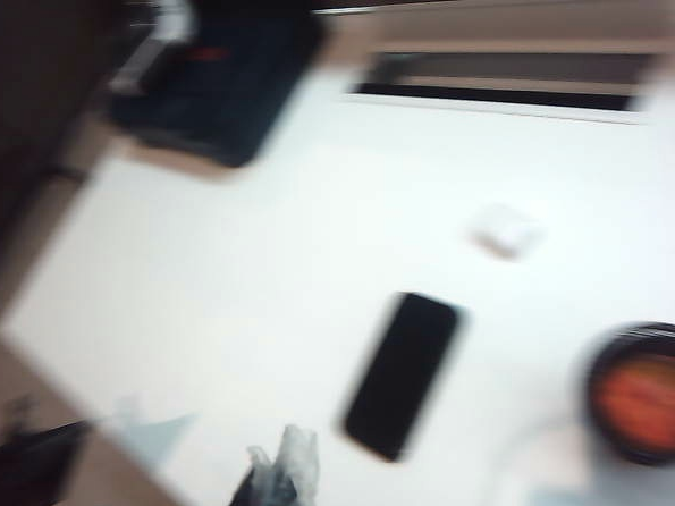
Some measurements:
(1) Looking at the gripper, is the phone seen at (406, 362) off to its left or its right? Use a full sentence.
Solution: In this image, the phone seen at (406, 362) sits on the gripper's right.
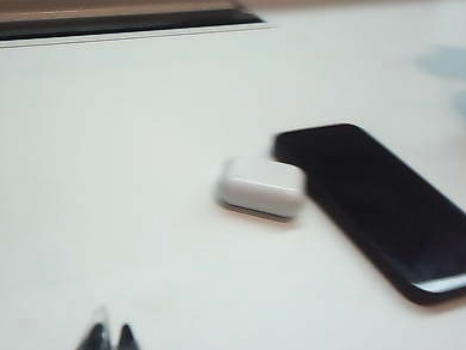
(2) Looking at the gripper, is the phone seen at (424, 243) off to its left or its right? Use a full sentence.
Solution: In this image, the phone seen at (424, 243) sits on the gripper's right.
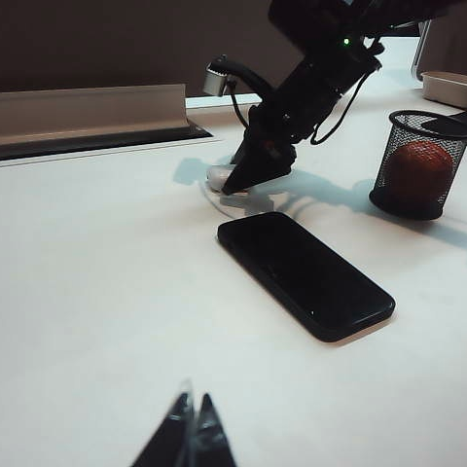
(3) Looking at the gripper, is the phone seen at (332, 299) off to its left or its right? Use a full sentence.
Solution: In this image, the phone seen at (332, 299) sits on the gripper's right.
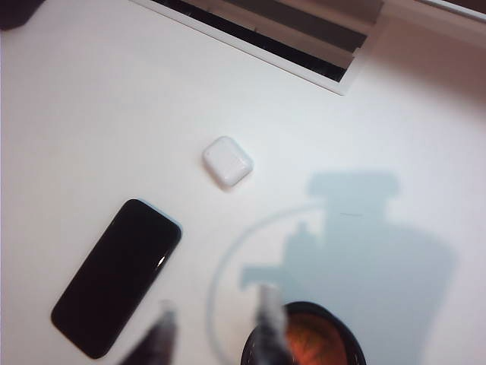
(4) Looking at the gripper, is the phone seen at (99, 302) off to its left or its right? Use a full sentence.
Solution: In this image, the phone seen at (99, 302) sits on the gripper's left.
